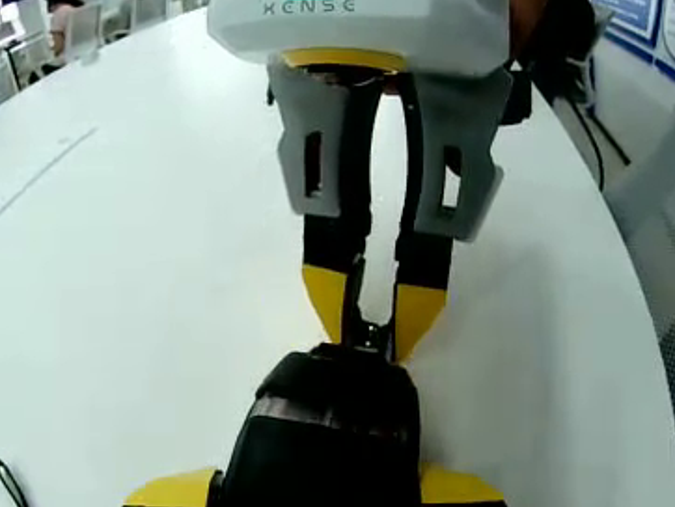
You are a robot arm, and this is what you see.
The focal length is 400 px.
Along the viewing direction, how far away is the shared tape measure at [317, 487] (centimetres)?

7.1 cm

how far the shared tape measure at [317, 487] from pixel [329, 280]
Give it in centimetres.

10.6 cm

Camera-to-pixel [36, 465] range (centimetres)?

13.5 cm

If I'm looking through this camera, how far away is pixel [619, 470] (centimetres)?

13.2 cm

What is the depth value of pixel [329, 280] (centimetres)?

17.0 cm

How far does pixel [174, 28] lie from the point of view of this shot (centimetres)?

103.4 cm

